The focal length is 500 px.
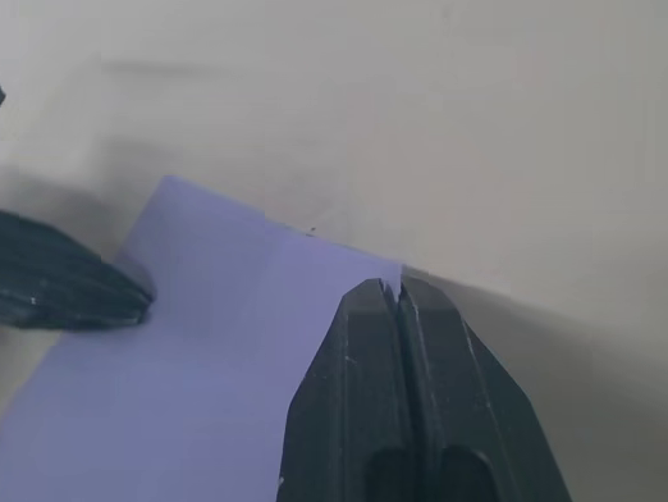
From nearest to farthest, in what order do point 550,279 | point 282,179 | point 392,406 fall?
point 392,406, point 550,279, point 282,179

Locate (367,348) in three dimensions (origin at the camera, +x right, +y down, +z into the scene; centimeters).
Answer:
(0.5, 1.4, 7.1)

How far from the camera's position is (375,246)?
12.2cm

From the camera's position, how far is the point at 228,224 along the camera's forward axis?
14.8cm

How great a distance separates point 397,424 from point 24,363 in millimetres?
164

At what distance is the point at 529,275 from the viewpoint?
106mm

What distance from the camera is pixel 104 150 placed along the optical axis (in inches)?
7.53

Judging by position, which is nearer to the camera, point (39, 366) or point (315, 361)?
point (315, 361)

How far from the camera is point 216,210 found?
153 millimetres

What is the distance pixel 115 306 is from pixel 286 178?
6.5 cm

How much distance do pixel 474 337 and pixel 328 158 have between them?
82 millimetres

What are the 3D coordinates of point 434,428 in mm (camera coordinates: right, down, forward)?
(12, 21, 60)

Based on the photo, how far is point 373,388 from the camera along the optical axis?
6.5cm

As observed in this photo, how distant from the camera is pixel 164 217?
0.543ft

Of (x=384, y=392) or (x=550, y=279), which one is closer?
(x=384, y=392)

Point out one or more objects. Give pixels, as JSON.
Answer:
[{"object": "sheet", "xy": [192, 372]}]

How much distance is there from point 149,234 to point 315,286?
2.89 inches

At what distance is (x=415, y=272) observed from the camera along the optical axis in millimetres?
117
